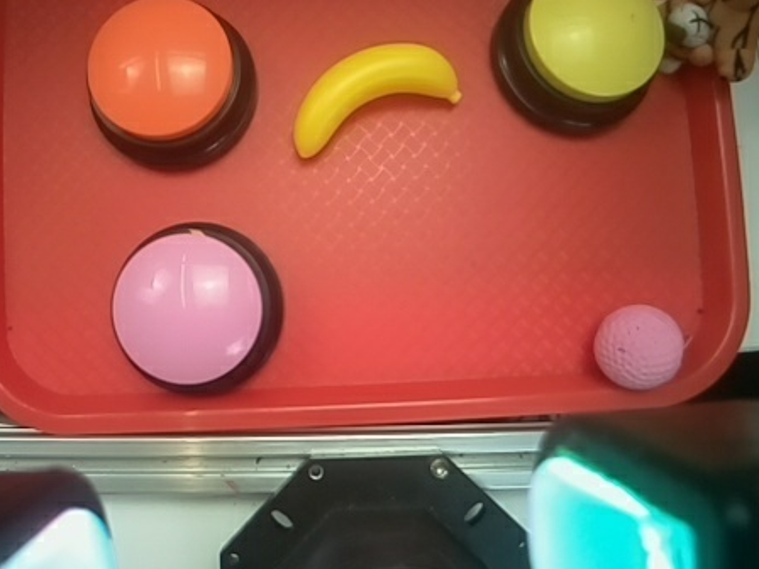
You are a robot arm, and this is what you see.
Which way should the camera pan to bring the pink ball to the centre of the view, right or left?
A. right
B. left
A. right

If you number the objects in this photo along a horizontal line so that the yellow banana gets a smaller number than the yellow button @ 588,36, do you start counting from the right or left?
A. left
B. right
A. left

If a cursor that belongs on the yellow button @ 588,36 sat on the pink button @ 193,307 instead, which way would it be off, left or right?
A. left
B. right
A. left

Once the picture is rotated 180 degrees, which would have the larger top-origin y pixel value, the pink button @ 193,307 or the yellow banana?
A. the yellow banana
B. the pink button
A. the yellow banana

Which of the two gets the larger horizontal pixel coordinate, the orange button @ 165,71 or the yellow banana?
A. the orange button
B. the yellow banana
B. the yellow banana

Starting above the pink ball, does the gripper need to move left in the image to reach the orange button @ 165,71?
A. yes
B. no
A. yes

